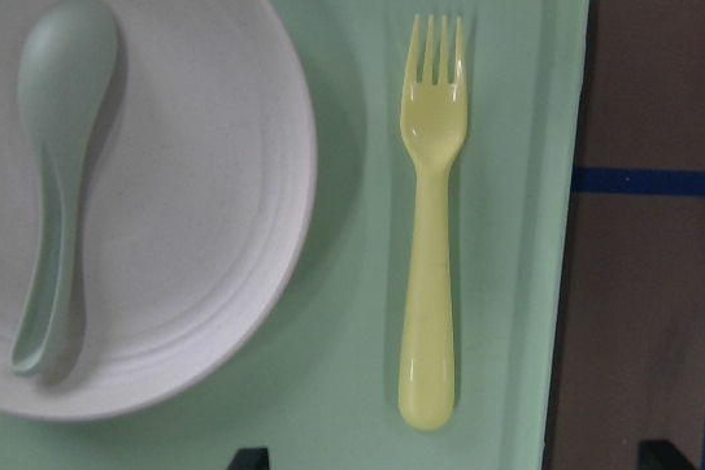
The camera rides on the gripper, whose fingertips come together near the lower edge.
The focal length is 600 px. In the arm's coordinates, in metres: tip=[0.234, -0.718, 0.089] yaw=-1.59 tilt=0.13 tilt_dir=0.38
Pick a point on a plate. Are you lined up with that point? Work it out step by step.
Plate: pixel (201, 170)
Where the gripper would land: (448, 393)
Gap right in the image ≈ -0.094 m
Gap up in the image ≈ 0.089 m
Image right, in the arm's axes = (cos(yaw), sin(yaw)) = (cos(-1.59), sin(-1.59)) = (-0.019, -1.000)
Image up, in the arm's axes = (-sin(yaw), cos(yaw)) = (1.000, -0.019)
Move = gap right · image right + gap up · image up = -0.094 · (-0.019, -1.000) + 0.089 · (1.000, -0.019) = (0.091, 0.092) m
Goal = tip + move = (0.234, -0.718) + (0.091, 0.092) = (0.325, -0.626) m
Length of the move = √(0.091² + 0.092²) = 0.129 m
Lined up (within 0.02 m)? 0.129 ≥ 0.02, so no
